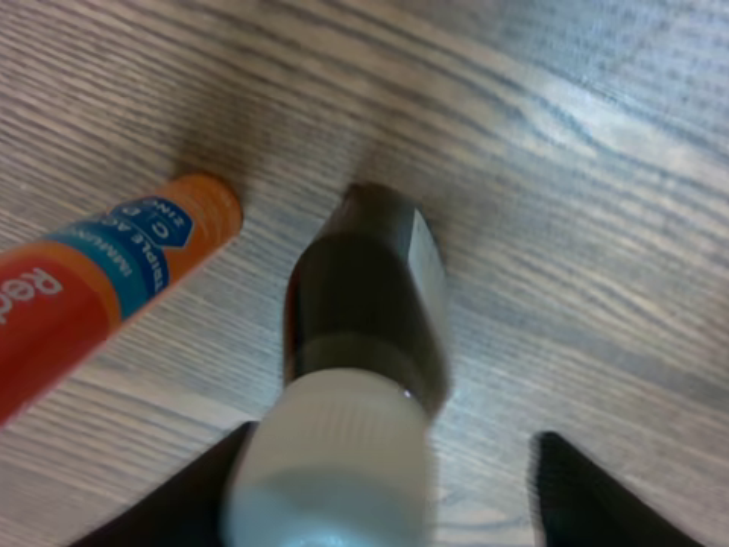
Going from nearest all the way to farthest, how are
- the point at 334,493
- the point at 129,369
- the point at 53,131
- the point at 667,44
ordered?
the point at 334,493 < the point at 667,44 < the point at 53,131 < the point at 129,369

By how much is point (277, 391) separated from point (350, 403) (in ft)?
0.446

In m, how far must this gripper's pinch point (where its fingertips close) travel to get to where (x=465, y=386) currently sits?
0.096

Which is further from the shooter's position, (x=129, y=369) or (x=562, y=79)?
(x=129, y=369)

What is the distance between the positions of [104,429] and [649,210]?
0.234 meters

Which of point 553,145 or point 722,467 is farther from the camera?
point 722,467

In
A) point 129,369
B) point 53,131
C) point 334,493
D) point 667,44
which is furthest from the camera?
point 129,369

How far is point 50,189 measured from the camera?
18.2 centimetres

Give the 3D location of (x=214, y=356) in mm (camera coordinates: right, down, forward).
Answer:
(-58, 33, 199)

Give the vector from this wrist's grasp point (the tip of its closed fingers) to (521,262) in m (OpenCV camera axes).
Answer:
(0.047, -0.038, 0.067)

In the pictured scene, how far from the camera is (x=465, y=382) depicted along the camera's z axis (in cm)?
18.4

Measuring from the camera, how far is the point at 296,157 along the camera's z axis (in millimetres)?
162

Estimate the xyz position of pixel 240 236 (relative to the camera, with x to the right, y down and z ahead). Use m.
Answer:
(-0.043, -0.013, 0.177)

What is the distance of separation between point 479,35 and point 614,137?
0.050m

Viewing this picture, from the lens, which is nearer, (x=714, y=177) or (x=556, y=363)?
(x=714, y=177)

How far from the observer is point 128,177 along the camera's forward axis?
6.91 inches

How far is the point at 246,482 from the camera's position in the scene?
0.221ft

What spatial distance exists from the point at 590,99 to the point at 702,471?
150 mm

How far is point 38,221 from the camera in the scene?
188mm

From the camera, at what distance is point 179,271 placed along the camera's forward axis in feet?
0.454

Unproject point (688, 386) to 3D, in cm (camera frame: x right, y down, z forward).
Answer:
(11.7, 4.1, 16.9)

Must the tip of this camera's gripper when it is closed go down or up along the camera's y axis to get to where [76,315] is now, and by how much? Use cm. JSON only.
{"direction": "up", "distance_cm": 2.6}

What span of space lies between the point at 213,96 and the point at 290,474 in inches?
5.17

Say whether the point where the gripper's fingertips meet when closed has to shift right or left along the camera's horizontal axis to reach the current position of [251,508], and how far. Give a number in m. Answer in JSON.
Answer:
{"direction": "left", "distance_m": 0.021}

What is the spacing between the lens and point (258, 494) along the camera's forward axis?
6.5 centimetres

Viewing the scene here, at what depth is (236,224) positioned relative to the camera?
0.557ft
